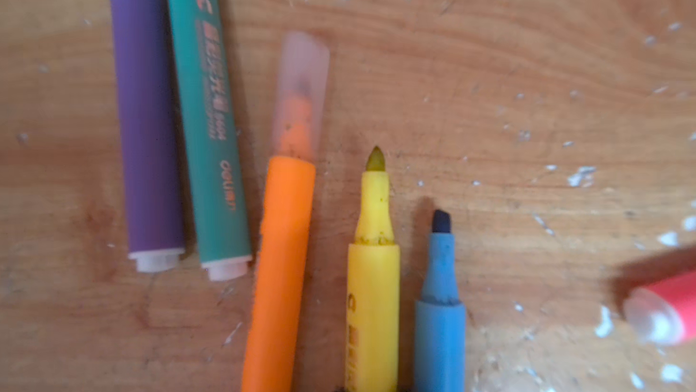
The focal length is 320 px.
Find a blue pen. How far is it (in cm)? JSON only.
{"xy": [438, 318], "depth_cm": 9.3}
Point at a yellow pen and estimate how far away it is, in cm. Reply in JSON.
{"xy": [371, 368], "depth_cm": 8.5}
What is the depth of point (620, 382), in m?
0.10
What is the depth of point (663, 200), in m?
0.10
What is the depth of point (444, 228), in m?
0.10
